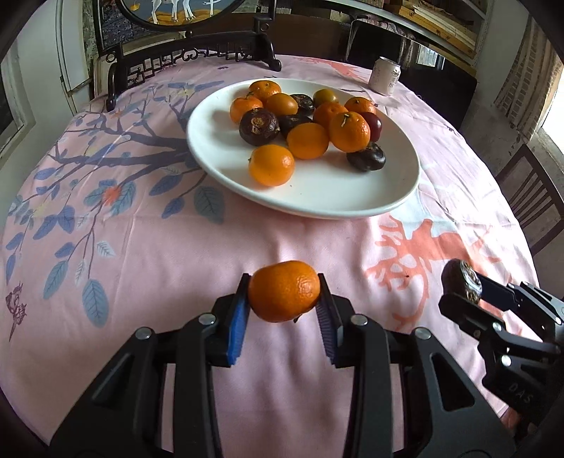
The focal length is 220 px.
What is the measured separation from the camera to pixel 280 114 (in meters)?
0.225

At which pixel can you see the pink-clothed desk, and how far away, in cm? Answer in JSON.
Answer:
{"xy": [176, 282], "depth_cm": 13.3}

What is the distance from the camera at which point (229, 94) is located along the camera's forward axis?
9.41 inches

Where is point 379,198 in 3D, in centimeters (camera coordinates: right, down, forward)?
(8.9, -2.3, 18.4)

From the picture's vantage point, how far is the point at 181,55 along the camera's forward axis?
330mm

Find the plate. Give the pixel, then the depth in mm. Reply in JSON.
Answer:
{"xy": [317, 201], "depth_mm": 180}

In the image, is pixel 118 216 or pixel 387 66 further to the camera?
pixel 387 66

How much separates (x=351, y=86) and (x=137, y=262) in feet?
1.590

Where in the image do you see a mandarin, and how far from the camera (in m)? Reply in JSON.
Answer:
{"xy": [284, 291], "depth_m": 0.093}

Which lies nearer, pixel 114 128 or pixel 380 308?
pixel 380 308

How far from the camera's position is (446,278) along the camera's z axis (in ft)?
0.377

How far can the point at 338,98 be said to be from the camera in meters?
0.275

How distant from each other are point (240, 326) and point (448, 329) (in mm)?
173

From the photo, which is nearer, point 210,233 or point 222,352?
point 222,352

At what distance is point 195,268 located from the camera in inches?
5.55

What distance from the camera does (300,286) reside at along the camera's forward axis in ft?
0.317

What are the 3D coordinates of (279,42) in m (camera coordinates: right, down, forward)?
(-0.016, -0.923, 0.819)

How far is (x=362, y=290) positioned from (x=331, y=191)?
91 mm

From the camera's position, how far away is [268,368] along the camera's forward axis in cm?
11.0

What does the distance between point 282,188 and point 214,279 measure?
0.093 metres
